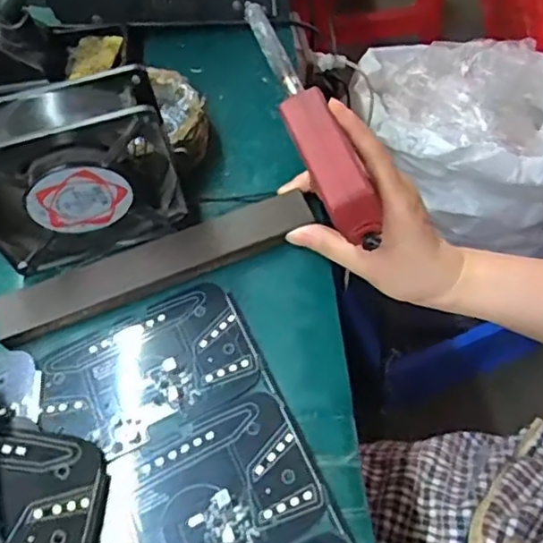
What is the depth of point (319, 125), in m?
0.37
